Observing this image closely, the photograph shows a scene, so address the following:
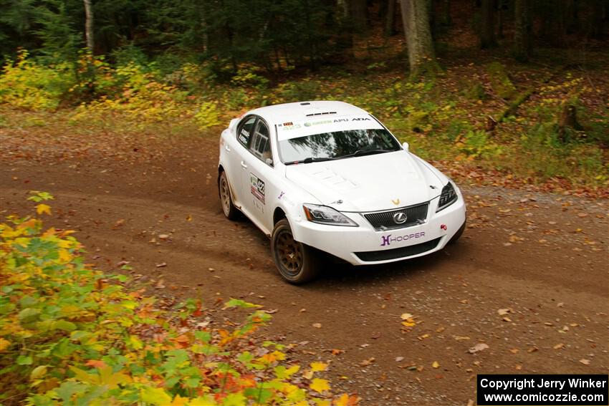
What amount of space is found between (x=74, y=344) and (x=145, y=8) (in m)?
22.1

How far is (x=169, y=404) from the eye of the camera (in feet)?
11.7

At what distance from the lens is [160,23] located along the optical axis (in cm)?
2078

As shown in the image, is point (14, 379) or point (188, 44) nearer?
point (14, 379)

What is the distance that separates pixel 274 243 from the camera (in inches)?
304

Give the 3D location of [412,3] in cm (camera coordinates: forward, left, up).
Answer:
(1798, -317, 588)

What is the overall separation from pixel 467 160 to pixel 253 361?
819cm

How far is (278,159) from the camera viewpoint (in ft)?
26.8

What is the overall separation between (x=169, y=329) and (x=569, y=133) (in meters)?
10.3

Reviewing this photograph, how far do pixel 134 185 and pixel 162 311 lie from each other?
573 cm

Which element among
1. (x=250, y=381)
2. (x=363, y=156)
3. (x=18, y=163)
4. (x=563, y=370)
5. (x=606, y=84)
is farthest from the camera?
(x=606, y=84)

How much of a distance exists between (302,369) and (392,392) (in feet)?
2.91

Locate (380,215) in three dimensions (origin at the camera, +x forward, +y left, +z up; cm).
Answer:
(708, -88, -15)

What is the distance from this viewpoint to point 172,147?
588 inches

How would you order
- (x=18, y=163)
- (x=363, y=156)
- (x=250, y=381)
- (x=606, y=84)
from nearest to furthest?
(x=250, y=381) → (x=363, y=156) → (x=18, y=163) → (x=606, y=84)

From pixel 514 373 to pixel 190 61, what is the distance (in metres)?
16.5

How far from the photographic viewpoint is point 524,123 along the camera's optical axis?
14250 millimetres

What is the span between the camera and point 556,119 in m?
14.1

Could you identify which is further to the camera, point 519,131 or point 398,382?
point 519,131

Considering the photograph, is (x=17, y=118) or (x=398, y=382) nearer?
(x=398, y=382)

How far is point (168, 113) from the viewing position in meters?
18.0

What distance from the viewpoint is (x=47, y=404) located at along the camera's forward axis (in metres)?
3.75

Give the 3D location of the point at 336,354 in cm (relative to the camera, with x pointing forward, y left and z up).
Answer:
(600, -31, -149)
